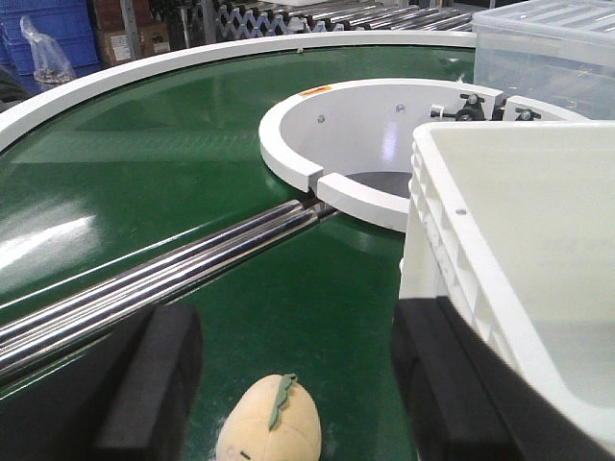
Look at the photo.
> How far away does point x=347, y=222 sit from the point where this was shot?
68 cm.
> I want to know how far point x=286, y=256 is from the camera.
Estimated at 62 cm.
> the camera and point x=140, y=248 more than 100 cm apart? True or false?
false
